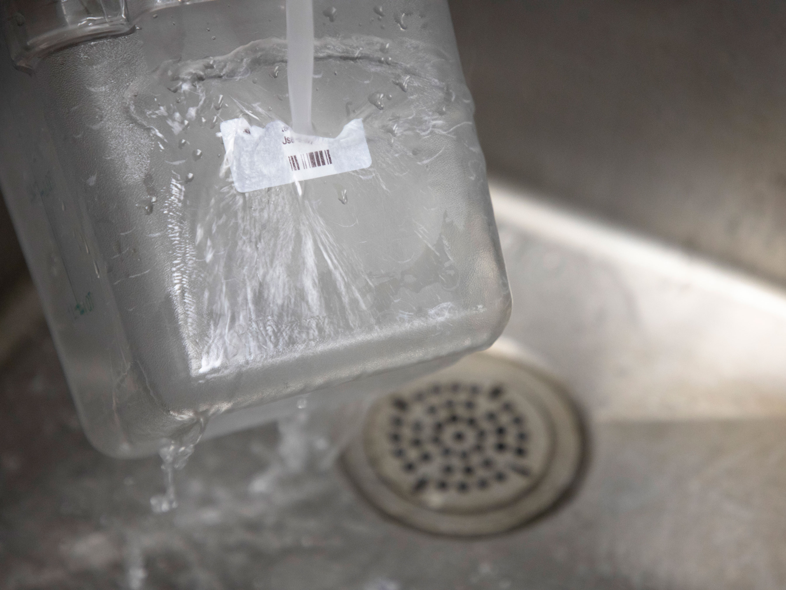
1. What's nearer the camera in this picture, the drain strainer or the white label?
the white label
2. Does the surface at (x=372, y=92) appear deeper in the image than the surface at (x=730, y=444)?
nope
3. Estimate the camera's range to the surface at (x=379, y=304). Roughly is fine.
37 cm
4. In three-dimensional space, how far apart are the white label @ (x=288, y=153) and the drain strainer @ (x=469, y=449)? Roughly is fine.
25 cm
5. How far from the surface at (x=730, y=444) is the surface at (x=372, y=92)? Roughly is fine.
31 cm
6. Could you check if the surface at (x=719, y=93) is closer to the camera than 40 cm?
nope
7. Based on this photo, what's the distance between the surface at (x=379, y=304) and the surface at (x=719, y=93)? Roughly is fine.
28 cm
